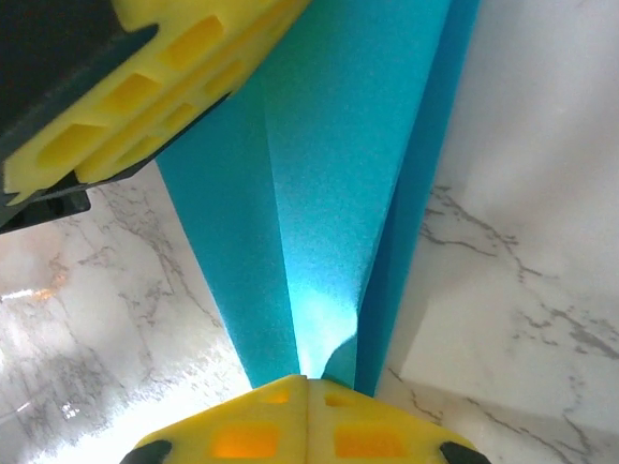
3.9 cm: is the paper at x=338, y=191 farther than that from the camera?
Yes

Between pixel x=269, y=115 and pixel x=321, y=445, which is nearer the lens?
Pixel x=321, y=445

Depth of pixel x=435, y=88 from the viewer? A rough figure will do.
7 cm

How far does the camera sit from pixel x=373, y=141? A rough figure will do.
8 cm

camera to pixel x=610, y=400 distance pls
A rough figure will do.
6 cm

